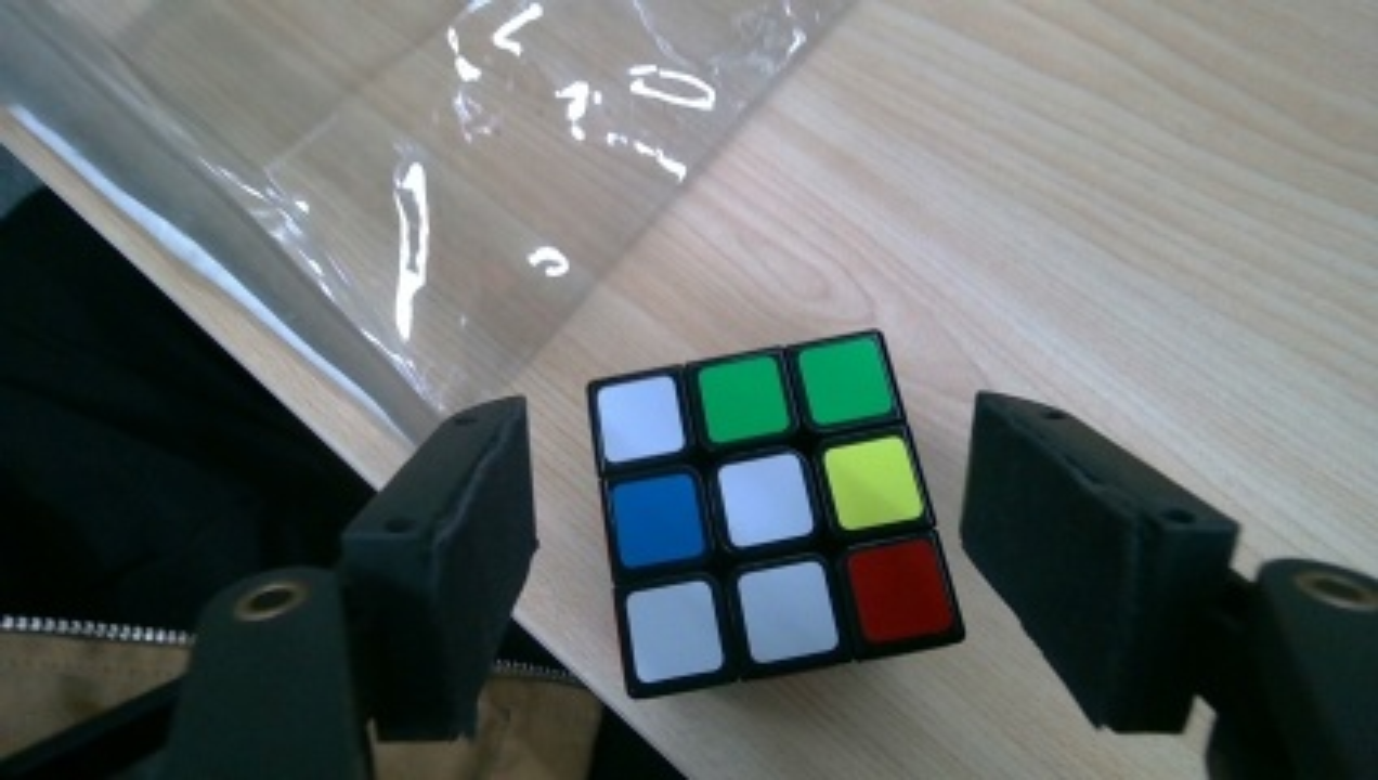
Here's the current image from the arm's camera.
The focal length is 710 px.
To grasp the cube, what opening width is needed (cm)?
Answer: It measures about 6.1 centimetres.
